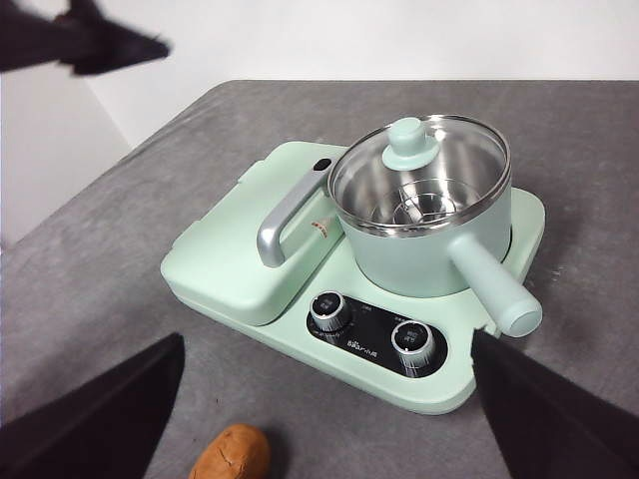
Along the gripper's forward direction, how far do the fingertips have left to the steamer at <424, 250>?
226 mm.
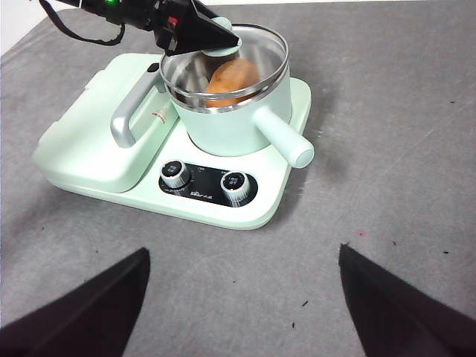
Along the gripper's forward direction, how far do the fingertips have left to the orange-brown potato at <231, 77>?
319 mm.
